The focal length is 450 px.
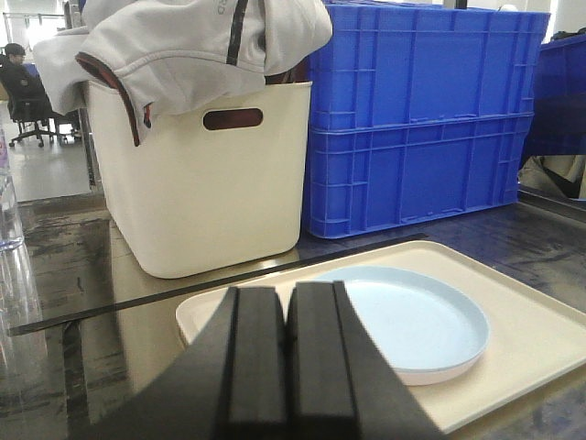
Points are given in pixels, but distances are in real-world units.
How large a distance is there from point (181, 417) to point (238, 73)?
385mm

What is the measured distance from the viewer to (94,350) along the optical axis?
16.85 inches

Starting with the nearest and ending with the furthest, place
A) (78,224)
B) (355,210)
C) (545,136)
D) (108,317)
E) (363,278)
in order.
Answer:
(108,317), (363,278), (355,210), (78,224), (545,136)

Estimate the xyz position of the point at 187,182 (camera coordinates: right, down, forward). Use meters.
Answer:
(-0.109, -0.021, 0.512)

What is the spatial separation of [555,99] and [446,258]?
415 mm

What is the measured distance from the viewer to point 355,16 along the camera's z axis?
22.35 inches

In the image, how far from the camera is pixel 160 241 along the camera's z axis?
0.527 metres

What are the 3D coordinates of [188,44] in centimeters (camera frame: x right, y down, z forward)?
(-8.3, -13.7, 39.6)

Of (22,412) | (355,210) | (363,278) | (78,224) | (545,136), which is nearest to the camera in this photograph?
(22,412)

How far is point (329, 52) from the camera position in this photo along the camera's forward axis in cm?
57.8

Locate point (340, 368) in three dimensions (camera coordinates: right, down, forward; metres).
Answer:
(0.010, 0.030, 0.081)

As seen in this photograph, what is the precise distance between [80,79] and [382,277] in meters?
0.453

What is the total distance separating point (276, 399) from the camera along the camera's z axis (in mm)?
73

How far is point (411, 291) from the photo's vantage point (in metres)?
0.515

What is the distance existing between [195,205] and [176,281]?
0.099 metres

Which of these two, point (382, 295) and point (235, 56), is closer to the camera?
point (235, 56)

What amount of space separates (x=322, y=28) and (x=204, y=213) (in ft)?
0.810

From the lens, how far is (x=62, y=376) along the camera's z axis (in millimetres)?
394

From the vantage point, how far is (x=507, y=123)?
744mm

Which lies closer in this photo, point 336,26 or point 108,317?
point 108,317

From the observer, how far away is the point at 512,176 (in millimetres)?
792

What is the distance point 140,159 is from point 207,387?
44.2cm

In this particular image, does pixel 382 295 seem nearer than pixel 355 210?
Yes
